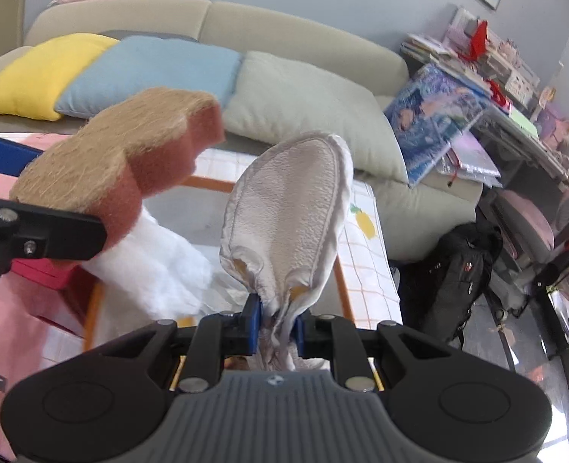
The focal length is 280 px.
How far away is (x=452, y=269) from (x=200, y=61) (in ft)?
2.807

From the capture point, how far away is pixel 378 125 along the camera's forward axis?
63.6 cm

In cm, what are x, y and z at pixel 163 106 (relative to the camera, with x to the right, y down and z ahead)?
(-6.1, -6.4, 12.5)

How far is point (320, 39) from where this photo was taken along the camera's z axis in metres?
1.020

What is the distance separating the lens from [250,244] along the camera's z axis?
16.0 cm

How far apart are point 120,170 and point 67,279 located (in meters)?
0.146

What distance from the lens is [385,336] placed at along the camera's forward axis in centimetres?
8.1

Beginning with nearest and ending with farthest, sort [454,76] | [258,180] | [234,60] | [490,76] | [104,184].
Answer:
[104,184]
[258,180]
[234,60]
[454,76]
[490,76]

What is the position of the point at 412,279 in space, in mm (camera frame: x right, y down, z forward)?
(399, 148, 819)

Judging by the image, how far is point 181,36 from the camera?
884mm

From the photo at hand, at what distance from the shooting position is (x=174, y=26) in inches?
35.26

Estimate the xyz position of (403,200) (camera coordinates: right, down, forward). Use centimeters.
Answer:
(32.6, -8.4, 72.9)

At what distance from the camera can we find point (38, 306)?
21.0 cm

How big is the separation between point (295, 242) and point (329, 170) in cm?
3.7

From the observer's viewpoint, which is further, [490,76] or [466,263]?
[490,76]

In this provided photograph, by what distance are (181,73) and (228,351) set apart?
63.9cm

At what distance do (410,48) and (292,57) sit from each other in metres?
0.622

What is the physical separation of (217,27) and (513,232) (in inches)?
61.99

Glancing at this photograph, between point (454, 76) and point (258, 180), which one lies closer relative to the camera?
point (258, 180)

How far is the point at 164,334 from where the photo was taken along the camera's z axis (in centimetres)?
7.6

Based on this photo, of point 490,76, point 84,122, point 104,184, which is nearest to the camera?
point 104,184

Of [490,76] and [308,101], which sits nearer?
[308,101]

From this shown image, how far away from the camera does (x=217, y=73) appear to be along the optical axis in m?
0.587
